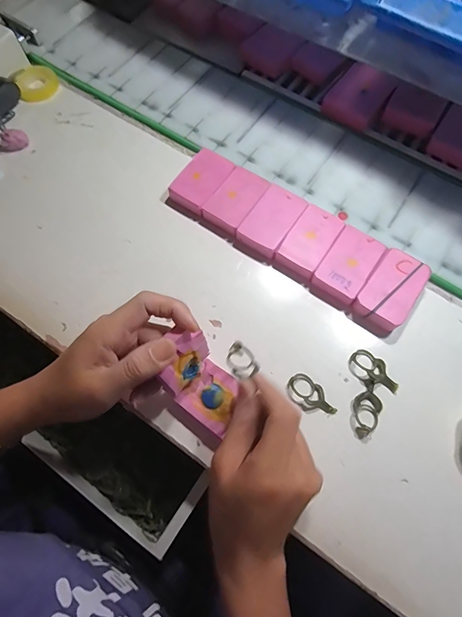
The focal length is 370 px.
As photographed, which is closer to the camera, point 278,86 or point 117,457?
point 117,457

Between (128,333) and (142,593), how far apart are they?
0.735ft

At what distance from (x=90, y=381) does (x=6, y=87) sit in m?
0.383

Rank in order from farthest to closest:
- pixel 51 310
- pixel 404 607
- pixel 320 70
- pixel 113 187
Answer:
pixel 320 70
pixel 113 187
pixel 51 310
pixel 404 607

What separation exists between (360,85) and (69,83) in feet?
1.162

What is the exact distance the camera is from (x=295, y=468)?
23.9cm

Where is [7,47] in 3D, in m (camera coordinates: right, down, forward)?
(-0.263, -0.307, 0.434)

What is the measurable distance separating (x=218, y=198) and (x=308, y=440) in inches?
9.72

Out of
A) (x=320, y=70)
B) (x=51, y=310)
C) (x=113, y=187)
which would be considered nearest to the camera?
(x=51, y=310)

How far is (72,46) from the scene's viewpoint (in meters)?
0.465

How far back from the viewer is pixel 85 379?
251mm

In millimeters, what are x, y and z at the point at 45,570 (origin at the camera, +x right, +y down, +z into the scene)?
(-118, 167, 236)

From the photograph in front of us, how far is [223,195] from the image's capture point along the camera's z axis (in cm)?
37.9

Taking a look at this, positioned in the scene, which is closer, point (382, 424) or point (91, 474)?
point (382, 424)

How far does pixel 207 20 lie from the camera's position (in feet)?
1.586

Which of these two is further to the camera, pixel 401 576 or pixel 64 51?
pixel 64 51

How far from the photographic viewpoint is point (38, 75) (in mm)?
456

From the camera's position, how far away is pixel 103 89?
1.475ft

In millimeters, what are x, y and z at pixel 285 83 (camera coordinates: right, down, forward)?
(68, -283, 463)

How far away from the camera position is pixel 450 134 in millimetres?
408

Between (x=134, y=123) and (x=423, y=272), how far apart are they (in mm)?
362

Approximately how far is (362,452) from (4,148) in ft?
1.599

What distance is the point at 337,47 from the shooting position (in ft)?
1.103
